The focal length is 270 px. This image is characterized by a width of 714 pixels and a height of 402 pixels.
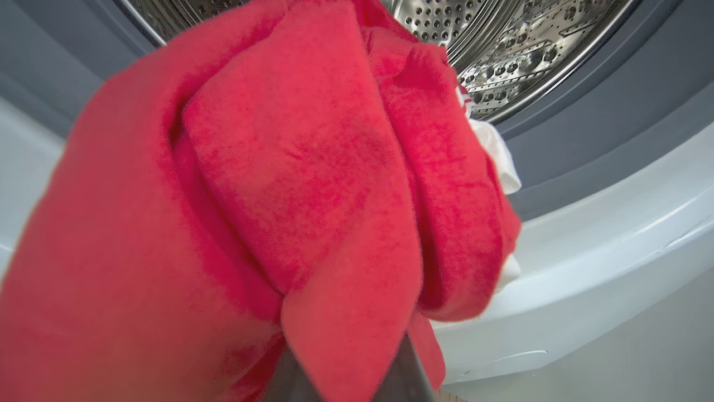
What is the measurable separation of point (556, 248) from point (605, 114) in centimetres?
8.7

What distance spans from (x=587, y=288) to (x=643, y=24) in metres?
0.167

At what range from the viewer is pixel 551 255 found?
0.182 meters

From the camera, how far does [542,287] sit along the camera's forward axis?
190 mm

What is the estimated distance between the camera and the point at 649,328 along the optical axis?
0.454 m

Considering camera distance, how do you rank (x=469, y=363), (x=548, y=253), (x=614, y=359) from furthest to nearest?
(x=614, y=359), (x=469, y=363), (x=548, y=253)

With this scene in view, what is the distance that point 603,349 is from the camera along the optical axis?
0.416 metres

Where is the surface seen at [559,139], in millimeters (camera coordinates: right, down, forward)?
(114, -30, 149)

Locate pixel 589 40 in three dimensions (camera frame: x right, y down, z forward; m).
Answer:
(0.155, -0.101, 0.172)

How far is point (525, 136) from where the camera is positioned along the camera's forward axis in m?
0.164

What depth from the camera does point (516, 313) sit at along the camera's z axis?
0.638 ft

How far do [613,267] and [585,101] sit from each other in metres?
0.115

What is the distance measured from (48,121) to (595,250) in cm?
28.2

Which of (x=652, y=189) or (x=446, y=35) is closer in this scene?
(x=652, y=189)

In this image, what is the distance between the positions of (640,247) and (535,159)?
0.107 metres

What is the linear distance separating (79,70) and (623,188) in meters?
0.253

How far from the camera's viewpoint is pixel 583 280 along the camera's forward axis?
0.604ft

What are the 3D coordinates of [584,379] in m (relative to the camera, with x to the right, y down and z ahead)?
(0.338, 0.272, 0.381)

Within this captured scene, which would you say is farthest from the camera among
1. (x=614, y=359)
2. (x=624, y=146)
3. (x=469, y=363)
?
(x=614, y=359)

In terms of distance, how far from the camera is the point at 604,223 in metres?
0.167

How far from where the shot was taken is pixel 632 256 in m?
0.174

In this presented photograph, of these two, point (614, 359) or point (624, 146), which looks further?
point (614, 359)

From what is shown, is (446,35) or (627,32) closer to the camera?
(627,32)
